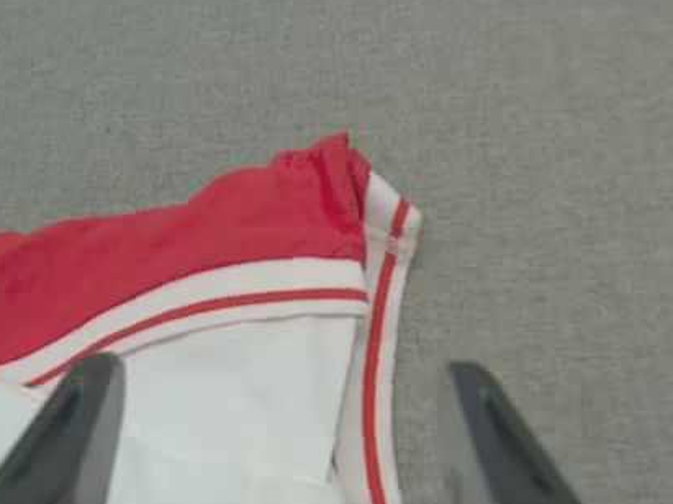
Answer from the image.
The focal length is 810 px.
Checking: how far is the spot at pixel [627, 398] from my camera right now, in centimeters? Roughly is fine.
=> 21 cm
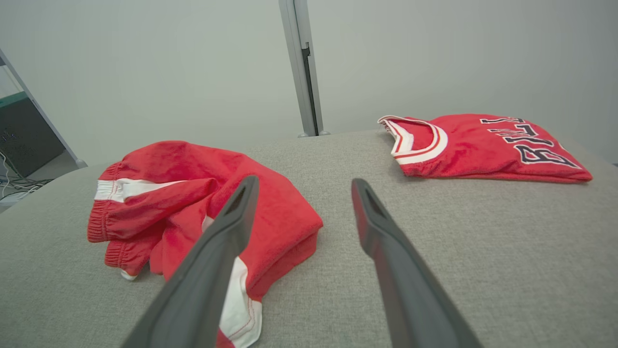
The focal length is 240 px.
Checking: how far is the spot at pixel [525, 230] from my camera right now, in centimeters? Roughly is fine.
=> 21 cm
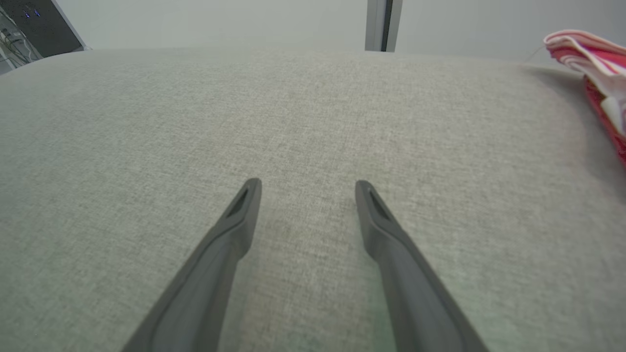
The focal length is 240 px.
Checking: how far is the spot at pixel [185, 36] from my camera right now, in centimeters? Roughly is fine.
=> 65 cm
